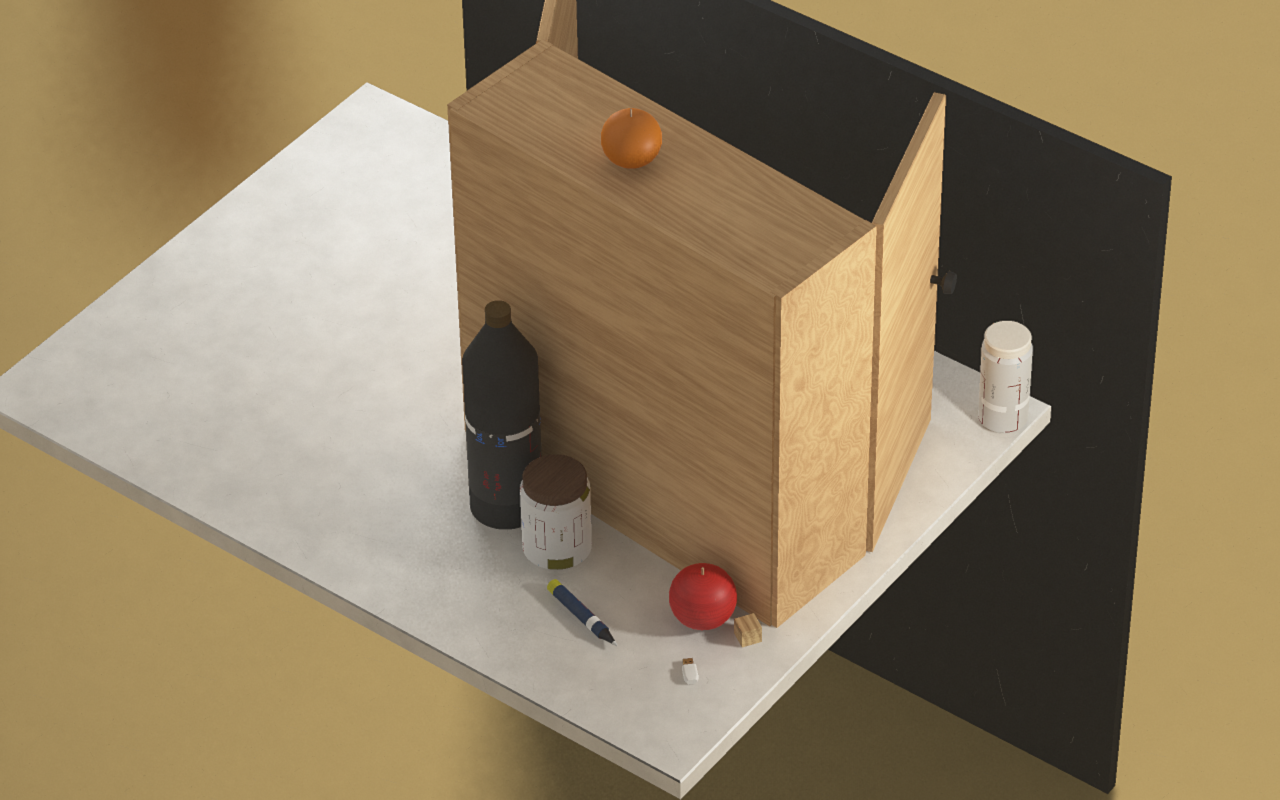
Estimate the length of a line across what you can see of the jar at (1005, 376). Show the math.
Real size ≈ 6.0 cm
Edges: (980, 375), (1030, 378)
Size in the image = √((1030 - 980)² + (378 - 375)²) = 50 px
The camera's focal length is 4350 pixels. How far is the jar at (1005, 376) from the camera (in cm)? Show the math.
Depth = focal length × real size / size in the image = 4350 × 6.0 / 50 = 522.0 cm
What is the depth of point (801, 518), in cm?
495.3
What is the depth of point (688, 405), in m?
4.910
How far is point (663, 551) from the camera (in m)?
5.107
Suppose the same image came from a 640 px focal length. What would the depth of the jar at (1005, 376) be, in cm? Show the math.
Depth = focal length × real size / size in the image = 640 × 6.0 / 50 = 76.8 cm
